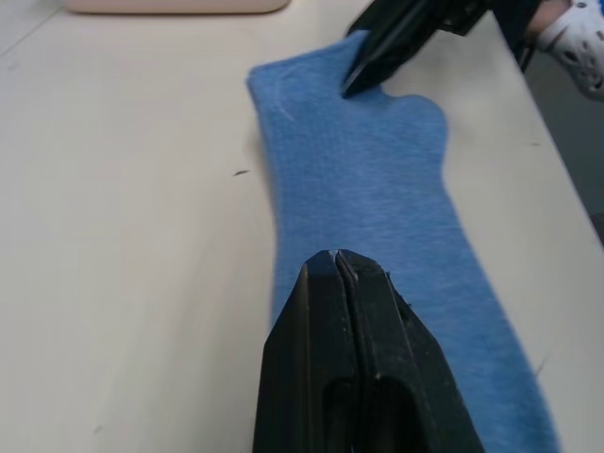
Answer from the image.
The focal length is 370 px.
Prompt: Pixel (369,327): more than 0.11 m from the lens or not? Answer yes or no.
Response: no

Prompt: Pixel (265,270): more than 0.22 m from the lens or not? Answer yes or no.
Response: no

Prompt: Pixel (456,91): more than 0.42 m from the lens or not? Answer yes or no.
Response: no

Prompt: Pixel (529,414): more than 0.2 m from the lens or not? Answer yes or no.
Response: no

Prompt: Pixel (514,396): more than 0.15 m from the lens or not? Answer yes or no.
Response: no

